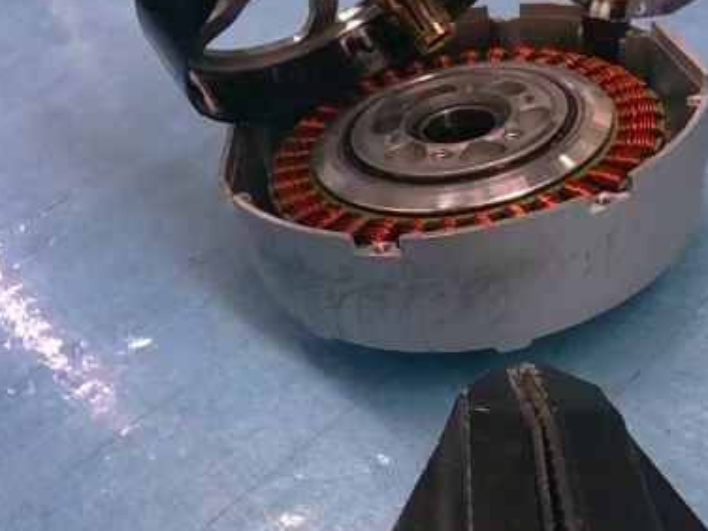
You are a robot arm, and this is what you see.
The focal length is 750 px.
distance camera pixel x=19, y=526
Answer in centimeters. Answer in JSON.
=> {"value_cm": 14.3}
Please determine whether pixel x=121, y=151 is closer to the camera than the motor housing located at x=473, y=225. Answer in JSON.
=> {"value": false}
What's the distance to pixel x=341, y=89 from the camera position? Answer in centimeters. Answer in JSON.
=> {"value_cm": 16.1}
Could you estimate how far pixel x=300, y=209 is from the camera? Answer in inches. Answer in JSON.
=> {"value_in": 5.9}
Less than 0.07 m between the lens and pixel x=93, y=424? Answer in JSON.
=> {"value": false}
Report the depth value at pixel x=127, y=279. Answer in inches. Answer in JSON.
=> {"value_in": 7.7}
